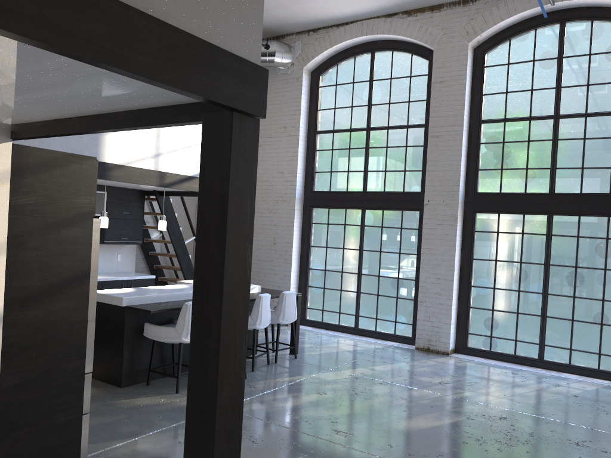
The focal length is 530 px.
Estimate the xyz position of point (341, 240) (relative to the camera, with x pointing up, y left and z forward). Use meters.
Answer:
(-0.06, -0.64, 9.52)

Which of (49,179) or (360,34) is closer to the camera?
(49,179)

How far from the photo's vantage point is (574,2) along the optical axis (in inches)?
286

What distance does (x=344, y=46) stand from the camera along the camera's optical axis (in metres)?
9.36

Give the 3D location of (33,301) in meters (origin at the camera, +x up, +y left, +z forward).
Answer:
(-0.41, 1.72, 3.34)

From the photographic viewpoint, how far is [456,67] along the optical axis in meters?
8.09

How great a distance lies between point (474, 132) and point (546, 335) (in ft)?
10.5

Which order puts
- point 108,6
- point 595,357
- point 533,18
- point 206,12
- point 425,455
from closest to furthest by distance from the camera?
point 108,6 → point 206,12 → point 425,455 → point 595,357 → point 533,18

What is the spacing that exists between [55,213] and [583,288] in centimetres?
678

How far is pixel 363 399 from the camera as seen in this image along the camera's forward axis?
5.67 metres

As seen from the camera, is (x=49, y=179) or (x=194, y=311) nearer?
(x=194, y=311)

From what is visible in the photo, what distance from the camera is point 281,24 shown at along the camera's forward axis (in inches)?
373

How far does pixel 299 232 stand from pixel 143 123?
7482 mm

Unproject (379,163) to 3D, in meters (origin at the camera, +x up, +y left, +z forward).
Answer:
(1.27, -1.27, 9.13)

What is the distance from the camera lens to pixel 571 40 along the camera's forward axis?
7.49m

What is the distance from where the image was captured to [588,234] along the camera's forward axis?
7322mm

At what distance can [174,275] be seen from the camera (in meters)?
10.5

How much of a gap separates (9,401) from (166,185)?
3.75m

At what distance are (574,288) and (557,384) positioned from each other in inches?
56.4

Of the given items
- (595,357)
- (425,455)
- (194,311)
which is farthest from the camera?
(595,357)

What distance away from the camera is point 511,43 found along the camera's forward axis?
7952 millimetres

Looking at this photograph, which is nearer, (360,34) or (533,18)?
(533,18)

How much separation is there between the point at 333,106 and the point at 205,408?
830 cm
